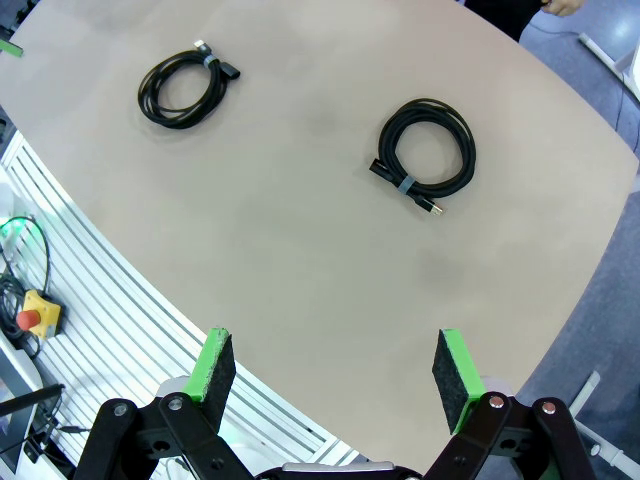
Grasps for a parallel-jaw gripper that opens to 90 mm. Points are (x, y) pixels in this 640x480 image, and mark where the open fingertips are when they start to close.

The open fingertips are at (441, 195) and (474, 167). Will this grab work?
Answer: No

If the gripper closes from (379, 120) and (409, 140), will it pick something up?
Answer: Yes

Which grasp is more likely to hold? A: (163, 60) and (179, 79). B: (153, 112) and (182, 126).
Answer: A

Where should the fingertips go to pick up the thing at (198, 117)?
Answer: [[176, 50], [184, 79]]

